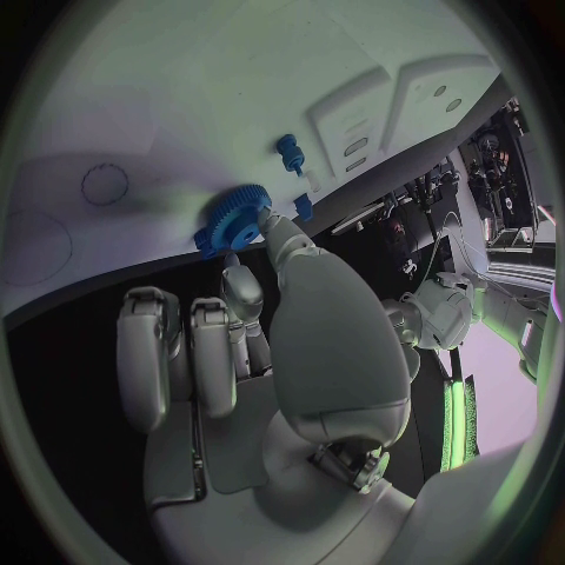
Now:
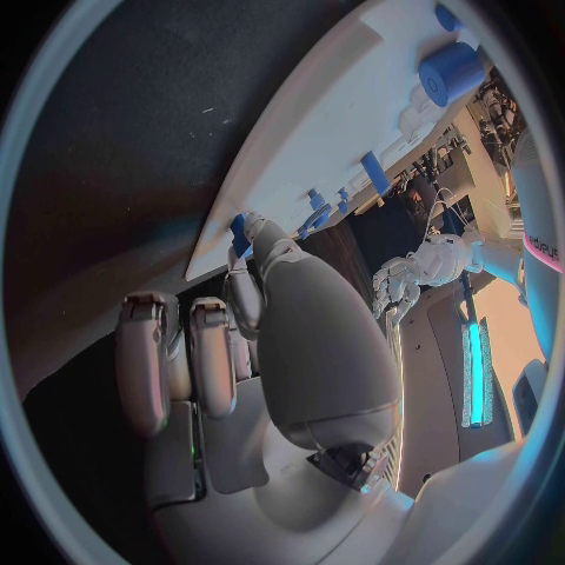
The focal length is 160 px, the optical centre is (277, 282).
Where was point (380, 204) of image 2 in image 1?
[359, 228]
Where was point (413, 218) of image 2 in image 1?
[391, 248]
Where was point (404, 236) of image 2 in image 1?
[380, 264]
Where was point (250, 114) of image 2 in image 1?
out of view
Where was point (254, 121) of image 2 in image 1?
out of view
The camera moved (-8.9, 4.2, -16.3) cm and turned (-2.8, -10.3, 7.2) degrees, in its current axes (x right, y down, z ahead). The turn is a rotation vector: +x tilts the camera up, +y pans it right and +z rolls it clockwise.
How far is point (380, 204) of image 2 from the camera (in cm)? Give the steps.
In image 1: (359, 228)
Lens distortion: too large to triangulate
Depth ≈ 180.3 cm
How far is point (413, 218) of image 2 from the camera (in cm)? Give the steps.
In image 1: (391, 248)
Lens distortion: too large to triangulate
Depth ≈ 168.1 cm
